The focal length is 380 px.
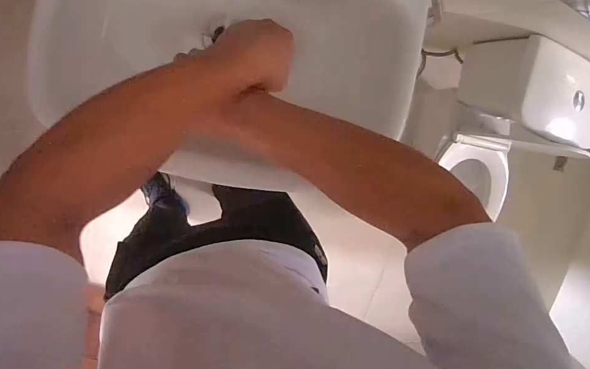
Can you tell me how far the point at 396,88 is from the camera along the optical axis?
461 millimetres

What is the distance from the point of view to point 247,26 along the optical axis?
1.212ft

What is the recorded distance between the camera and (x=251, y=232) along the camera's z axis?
2.306 ft

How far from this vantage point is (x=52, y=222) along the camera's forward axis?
232 millimetres

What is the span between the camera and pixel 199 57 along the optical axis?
33.1 cm

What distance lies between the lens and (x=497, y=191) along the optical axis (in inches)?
44.97
